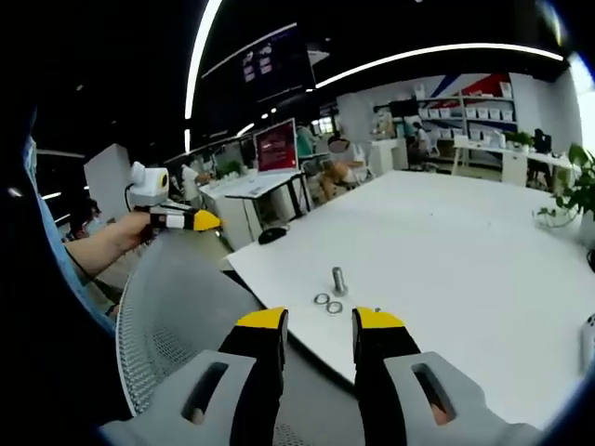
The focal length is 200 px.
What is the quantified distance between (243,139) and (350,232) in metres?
4.855

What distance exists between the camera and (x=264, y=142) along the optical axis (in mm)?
989

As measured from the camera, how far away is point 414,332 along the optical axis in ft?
0.884

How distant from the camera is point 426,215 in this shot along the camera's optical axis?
24.47 inches

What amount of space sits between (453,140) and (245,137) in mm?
5453

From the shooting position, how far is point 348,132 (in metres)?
5.187

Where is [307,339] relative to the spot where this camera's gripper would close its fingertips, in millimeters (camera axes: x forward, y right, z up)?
(188, -19, -156)

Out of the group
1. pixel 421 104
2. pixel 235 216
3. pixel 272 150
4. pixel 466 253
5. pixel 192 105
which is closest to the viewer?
pixel 466 253

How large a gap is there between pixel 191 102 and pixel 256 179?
410.6 centimetres

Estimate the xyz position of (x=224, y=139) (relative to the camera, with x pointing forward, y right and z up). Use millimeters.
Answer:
(4466, -2273, 2197)

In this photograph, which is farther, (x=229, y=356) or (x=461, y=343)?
(x=461, y=343)

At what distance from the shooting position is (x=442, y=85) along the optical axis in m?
3.513

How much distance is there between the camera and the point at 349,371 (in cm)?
24.0

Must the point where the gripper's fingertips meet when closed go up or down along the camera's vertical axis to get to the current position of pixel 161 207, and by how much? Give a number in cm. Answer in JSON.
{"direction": "up", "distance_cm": 8.3}

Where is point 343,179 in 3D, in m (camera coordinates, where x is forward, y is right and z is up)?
(2.546, 0.423, 0.583)

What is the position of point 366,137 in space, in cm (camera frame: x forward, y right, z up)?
(518.5, 160.1, 252.0)

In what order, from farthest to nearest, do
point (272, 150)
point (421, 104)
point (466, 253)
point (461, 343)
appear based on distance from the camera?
point (421, 104) → point (272, 150) → point (466, 253) → point (461, 343)

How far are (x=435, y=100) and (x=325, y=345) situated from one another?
6142 mm

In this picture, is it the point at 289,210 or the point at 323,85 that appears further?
the point at 323,85

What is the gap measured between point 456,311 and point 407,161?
4.365 meters

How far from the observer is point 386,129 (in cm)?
409.9

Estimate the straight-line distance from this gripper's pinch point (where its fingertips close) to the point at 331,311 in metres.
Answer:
0.271

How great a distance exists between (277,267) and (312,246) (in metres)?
0.130

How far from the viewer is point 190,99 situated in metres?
3.067

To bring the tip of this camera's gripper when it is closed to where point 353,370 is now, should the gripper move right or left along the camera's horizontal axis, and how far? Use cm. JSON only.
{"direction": "right", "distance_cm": 5.4}

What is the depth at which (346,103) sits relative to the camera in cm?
486.2

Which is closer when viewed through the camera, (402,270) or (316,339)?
(316,339)
